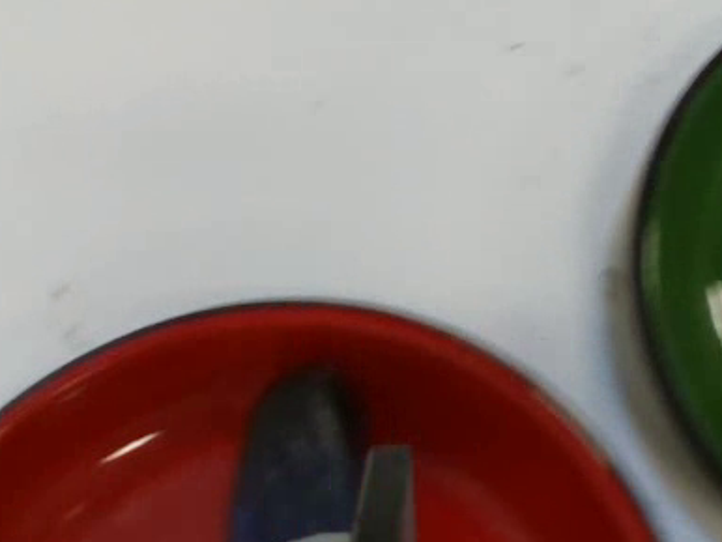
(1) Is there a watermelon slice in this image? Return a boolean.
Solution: False
